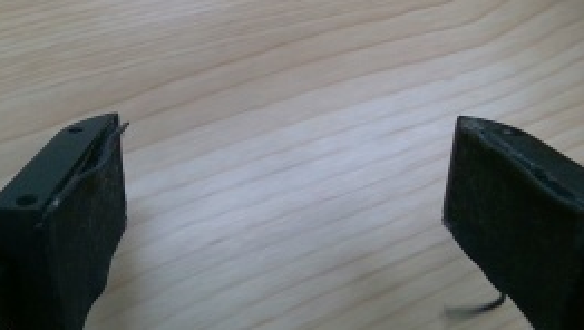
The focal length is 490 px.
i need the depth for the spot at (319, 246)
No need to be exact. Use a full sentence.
In camera coordinates, the spot at (319, 246) has a depth of 0.12m.

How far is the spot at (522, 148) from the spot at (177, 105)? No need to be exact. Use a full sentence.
The spot at (522, 148) and the spot at (177, 105) sit about 0.08m from each other.

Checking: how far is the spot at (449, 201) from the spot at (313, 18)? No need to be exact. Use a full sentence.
distance from the spot at (449, 201) to the spot at (313, 18) is roughly 0.08m

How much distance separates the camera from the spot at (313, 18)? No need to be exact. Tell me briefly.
The spot at (313, 18) lies at roughly 0.15m from the camera.

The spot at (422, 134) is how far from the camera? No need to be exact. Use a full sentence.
The range from the camera to the spot at (422, 134) is 0.14m.

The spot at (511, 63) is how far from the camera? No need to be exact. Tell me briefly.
The spot at (511, 63) is at a depth of 0.16m.

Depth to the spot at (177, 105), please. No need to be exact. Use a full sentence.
The photo places the spot at (177, 105) at a depth of 0.13m.

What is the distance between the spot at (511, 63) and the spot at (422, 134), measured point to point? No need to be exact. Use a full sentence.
The straight-line distance between the spot at (511, 63) and the spot at (422, 134) is 0.04m.

